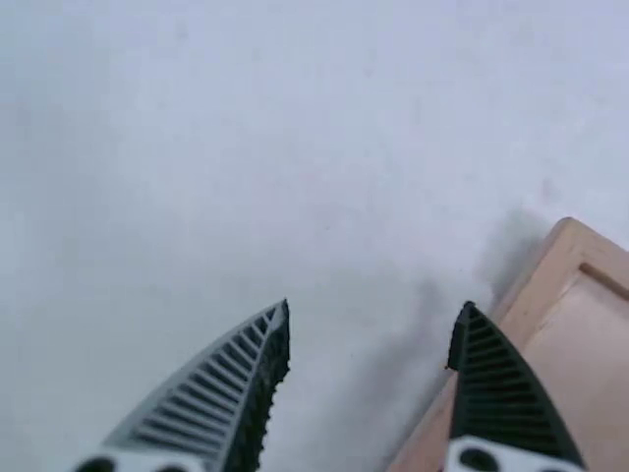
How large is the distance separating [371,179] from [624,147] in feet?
0.29

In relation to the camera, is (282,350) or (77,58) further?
(77,58)

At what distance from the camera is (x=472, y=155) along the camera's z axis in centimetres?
16.3

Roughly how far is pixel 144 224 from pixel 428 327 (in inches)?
4.60

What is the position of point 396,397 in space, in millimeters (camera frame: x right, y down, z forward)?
(30, 57, 160)

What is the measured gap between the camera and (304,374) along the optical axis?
164 mm

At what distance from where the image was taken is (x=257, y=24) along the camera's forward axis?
178mm

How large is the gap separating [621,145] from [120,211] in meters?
0.19

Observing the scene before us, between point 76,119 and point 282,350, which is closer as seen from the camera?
point 282,350

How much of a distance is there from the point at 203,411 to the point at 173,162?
0.12 m

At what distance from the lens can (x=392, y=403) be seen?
6.28 inches

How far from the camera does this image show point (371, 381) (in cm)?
16.2

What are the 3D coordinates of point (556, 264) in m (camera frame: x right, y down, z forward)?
(0.078, 0.008, 0.143)

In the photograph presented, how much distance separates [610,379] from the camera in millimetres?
145

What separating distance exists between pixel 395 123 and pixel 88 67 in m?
0.13

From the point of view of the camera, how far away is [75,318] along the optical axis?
0.18m

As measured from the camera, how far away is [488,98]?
0.16m

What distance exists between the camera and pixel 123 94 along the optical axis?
183 millimetres

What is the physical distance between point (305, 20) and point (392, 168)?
0.07m

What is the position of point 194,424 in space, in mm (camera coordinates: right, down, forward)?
(-23, 35, 85)

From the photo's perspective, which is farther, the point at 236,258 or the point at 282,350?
the point at 236,258
